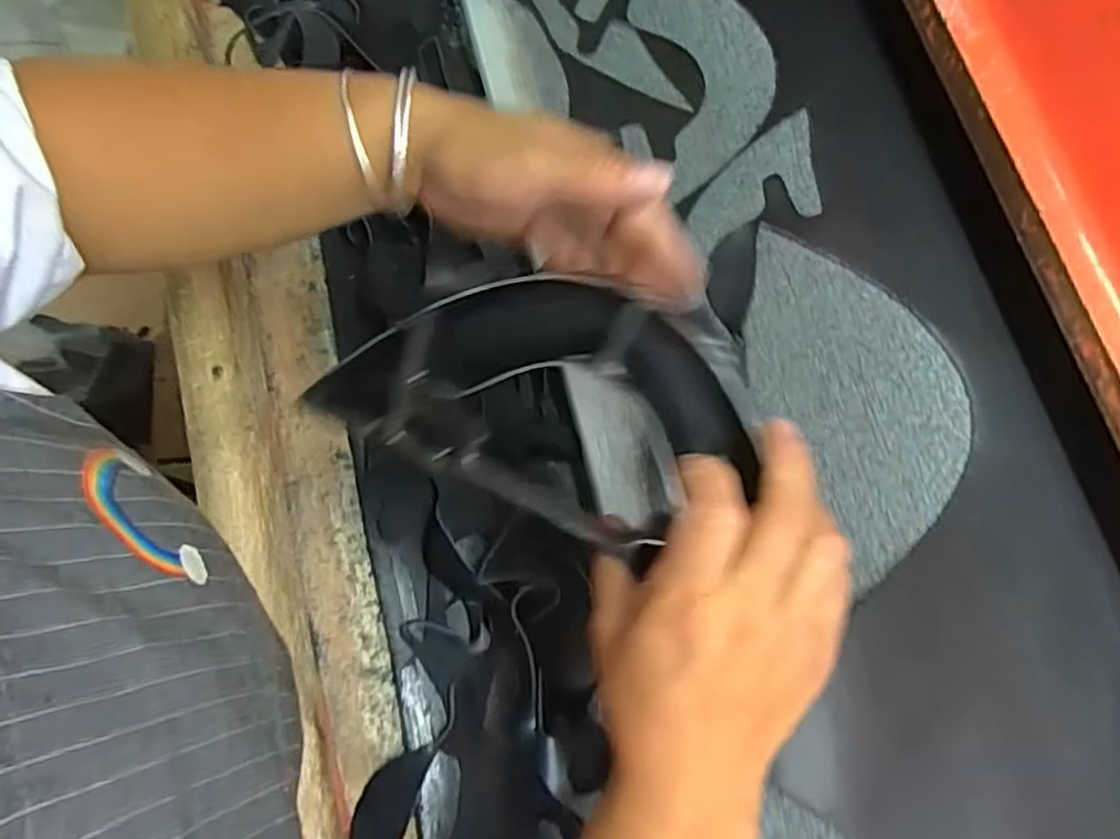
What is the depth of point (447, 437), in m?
0.310
